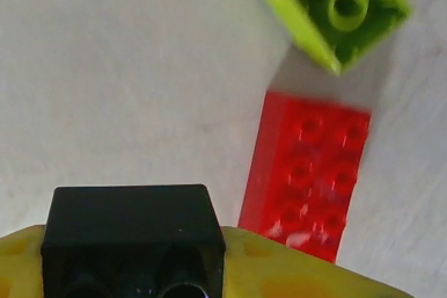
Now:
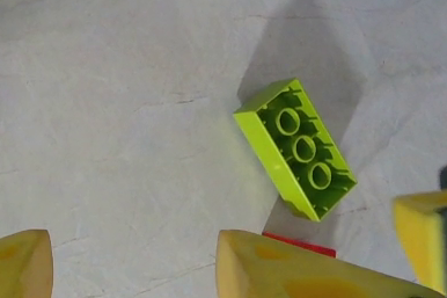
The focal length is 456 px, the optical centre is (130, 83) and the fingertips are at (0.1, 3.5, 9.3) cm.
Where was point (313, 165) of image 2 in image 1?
out of view
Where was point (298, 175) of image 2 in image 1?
[310, 11]
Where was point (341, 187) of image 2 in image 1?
[382, 24]
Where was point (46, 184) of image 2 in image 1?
out of view
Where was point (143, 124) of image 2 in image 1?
out of view
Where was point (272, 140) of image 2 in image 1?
out of view
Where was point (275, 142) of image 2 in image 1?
out of view
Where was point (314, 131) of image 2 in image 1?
out of view
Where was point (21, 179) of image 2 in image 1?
out of view
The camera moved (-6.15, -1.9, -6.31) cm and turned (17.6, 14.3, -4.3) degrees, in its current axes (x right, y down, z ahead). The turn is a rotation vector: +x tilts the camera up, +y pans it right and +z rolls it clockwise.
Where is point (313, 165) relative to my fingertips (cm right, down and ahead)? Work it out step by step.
Same point in image 1: out of view, so can't triangulate
Estimated depth: about 22.2 cm
Right of the camera = (x - centre x) * depth / focal length = (313 - 130) * 22.2 / 456 = 8.9 cm
Down from the camera = (y - centre y) * depth / focal length = (165 - 83) * 22.2 / 456 = 4.0 cm
From the fingertips = (right, down, depth) - fingertips = (8.9, 4.0, 22.2) - (0.1, 3.5, 9.3) = (8.8, 0.5, 12.9) cm
Would the fingertips close on that exact spot? no
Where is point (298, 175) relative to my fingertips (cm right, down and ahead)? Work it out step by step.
Same point in image 1: (310, 11)
Lens distortion: small
With the camera's turn undone = (310, 11) rotated by (-17.6, -14.3, 4.3) degrees = (187, 162)
Shift in x = 187 - 298 = -111 px
Pixels from centre = 187 - 130 = 57 px
Depth = (focal length * move right - pixels from centre * move ahead) / shift = (456 * (-6.15) - 57 * (-6.31)) / (-111) = (-2804.4 - (-359.67)) / (-111) = -2444.73 / (-111) = 22.0 cm
Right of the camera = (x - centre x) * depth / focal length = (298 - 130) * 22.0 / 456 = 8.1 cm
Down from the camera = (y - centre y) * depth / focal length = (175 - 83) * 22.0 / 456 = 4.4 cm
From the fingertips = (right, down, depth) - fingertips = (8.1, 4.4, 22.0) - (0.1, 3.5, 9.3) = (8.0, 0.9, 12.7) cm
Would the fingertips close on that exact spot? no
